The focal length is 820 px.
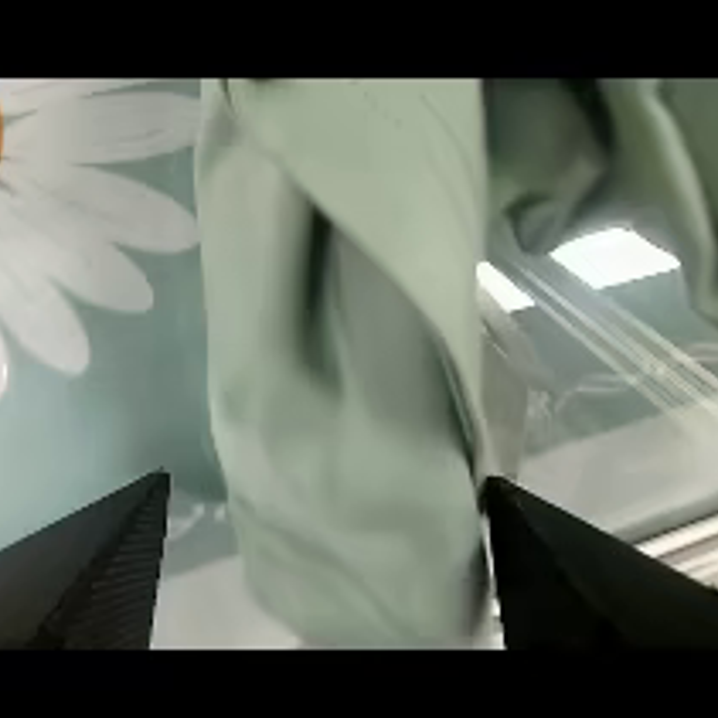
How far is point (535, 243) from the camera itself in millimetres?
223

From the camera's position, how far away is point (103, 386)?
19.9cm

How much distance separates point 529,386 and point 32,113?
6.10 inches

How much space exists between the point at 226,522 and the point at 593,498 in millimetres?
129

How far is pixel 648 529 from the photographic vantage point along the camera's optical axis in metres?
0.30

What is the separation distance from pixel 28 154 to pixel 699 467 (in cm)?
24.0

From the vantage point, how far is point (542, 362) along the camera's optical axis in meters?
0.24

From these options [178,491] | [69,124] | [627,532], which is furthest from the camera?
[627,532]

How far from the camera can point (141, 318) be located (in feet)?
0.64

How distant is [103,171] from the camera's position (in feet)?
0.58

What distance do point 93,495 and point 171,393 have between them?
36mm

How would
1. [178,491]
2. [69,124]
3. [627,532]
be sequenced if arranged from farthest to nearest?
[627,532], [178,491], [69,124]

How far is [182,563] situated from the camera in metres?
0.23

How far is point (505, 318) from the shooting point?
0.764ft

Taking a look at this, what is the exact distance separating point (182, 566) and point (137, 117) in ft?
0.42

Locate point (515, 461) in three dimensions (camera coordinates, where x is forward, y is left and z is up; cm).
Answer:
(26.2, -5.0, -3.3)

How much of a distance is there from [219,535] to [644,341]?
14.2 centimetres

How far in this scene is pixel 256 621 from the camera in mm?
257

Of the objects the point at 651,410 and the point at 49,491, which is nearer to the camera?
the point at 49,491

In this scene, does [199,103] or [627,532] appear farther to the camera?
[627,532]

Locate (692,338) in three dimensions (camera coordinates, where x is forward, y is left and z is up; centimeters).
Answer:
(26.2, -10.6, 0.6)

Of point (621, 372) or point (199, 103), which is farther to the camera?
point (621, 372)

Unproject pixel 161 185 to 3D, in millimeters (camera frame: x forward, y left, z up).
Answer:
(182, 44, 39)
